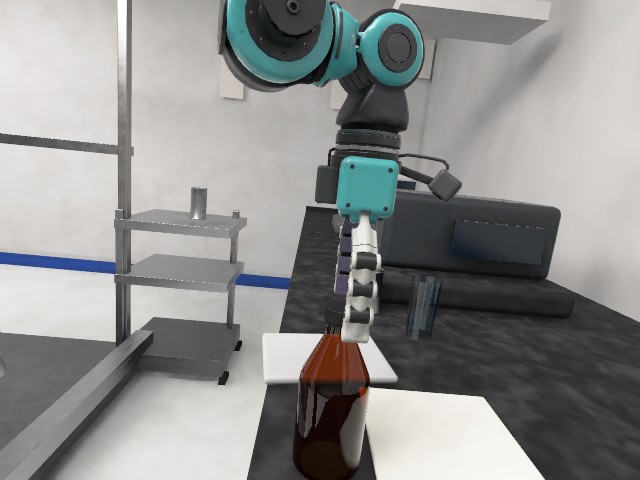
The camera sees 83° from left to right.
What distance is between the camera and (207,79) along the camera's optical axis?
3.448 m

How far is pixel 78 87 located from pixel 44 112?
418 mm

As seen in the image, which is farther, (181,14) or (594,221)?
(181,14)

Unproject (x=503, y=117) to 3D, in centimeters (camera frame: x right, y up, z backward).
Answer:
(104.1, 69.5, -205.8)

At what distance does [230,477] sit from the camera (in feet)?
4.801

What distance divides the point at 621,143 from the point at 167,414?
7.256 ft

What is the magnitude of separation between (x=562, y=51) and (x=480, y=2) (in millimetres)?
447

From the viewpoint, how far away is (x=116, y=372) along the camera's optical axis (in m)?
1.756

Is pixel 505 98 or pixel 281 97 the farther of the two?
pixel 281 97

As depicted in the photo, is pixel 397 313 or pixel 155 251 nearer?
pixel 397 313

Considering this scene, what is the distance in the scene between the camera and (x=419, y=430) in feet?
1.574

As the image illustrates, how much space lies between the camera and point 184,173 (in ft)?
11.828

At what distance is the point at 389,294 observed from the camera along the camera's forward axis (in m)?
0.956

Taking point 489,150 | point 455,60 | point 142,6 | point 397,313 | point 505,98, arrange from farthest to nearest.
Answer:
point 142,6 → point 455,60 → point 489,150 → point 505,98 → point 397,313

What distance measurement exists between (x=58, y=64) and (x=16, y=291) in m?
2.111

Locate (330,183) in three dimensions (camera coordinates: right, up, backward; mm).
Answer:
(10, 54, -347)

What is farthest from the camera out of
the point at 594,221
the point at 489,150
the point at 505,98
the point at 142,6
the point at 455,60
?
the point at 142,6

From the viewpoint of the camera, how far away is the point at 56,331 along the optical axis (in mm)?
2477

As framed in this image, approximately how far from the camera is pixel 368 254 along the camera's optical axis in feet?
0.986

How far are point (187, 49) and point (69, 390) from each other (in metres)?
3.052

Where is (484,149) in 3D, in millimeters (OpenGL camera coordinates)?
(1022, 562, -2254)

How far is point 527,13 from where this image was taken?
4.928 feet

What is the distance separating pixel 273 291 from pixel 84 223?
6.678ft
